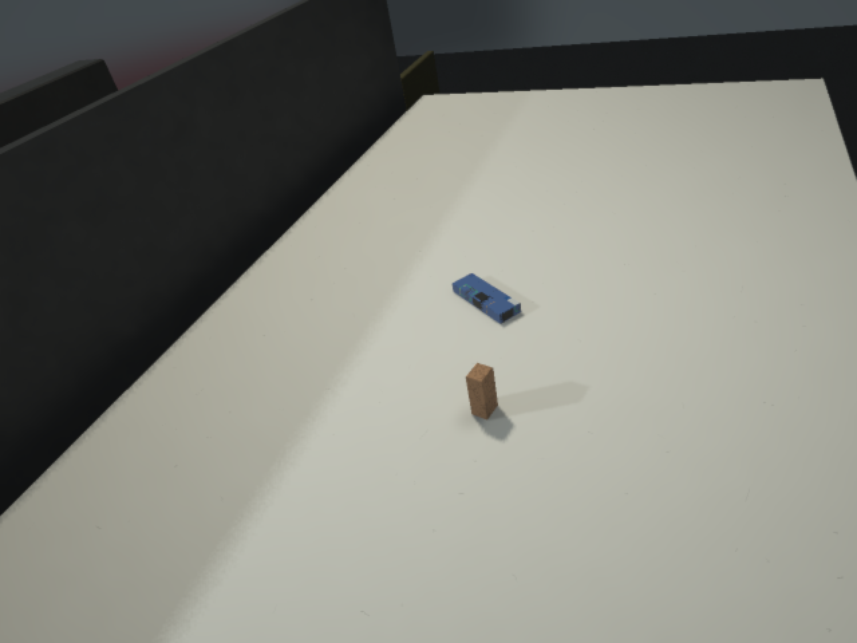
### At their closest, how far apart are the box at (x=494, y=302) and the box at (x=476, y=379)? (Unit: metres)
0.128 meters

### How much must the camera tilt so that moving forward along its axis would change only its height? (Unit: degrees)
53°

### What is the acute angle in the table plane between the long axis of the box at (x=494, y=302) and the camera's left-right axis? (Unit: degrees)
56°

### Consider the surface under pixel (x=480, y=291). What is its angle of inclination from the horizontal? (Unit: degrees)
1°

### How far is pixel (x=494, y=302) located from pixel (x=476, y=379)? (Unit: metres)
0.184 meters

